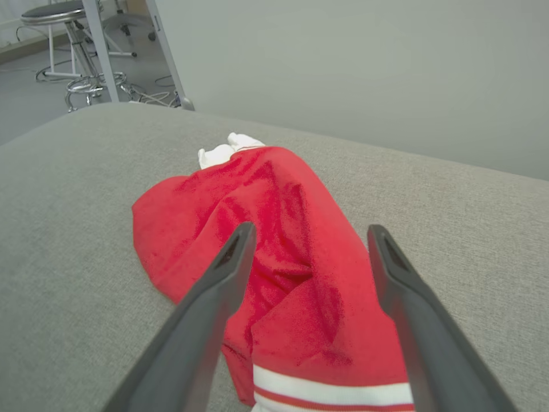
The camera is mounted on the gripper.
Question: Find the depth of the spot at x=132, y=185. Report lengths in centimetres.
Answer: approximately 35.7 cm

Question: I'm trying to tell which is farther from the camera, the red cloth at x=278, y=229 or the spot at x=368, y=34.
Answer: the spot at x=368, y=34

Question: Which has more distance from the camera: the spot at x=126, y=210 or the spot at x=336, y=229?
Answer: the spot at x=126, y=210

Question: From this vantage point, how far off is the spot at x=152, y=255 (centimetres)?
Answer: approximately 25.0 cm

